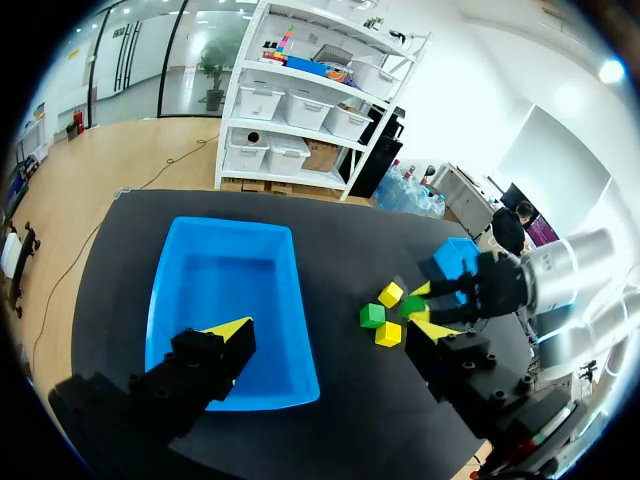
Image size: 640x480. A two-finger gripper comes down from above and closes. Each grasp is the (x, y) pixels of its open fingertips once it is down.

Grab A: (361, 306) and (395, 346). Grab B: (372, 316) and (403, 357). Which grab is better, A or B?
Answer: A

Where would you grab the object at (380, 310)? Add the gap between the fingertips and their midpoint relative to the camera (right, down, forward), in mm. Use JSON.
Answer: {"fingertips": [[365, 340], [388, 317]], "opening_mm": 67, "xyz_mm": [77, 136, 315]}

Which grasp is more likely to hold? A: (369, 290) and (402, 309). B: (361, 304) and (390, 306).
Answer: A

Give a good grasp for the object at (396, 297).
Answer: [[377, 287], [397, 306]]

